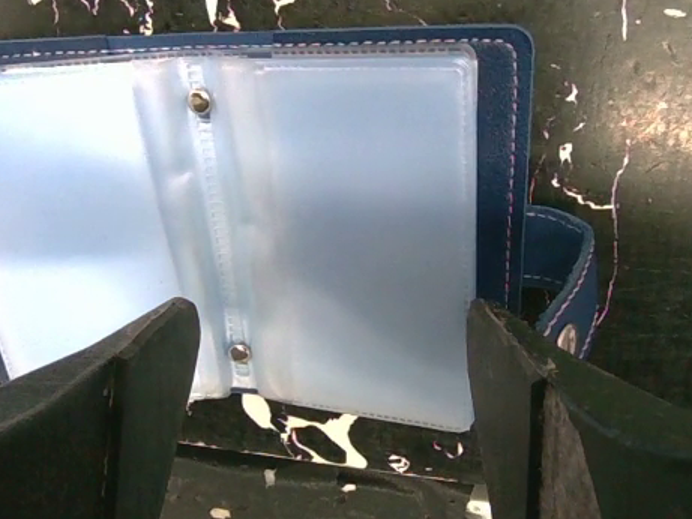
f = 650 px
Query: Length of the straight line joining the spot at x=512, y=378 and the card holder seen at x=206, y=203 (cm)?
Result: 9.0 cm.
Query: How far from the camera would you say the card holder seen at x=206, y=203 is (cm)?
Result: 16.4 cm.
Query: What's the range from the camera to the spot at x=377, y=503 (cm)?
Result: 21.1 cm.
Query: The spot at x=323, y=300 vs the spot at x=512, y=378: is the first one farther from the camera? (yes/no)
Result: Yes.
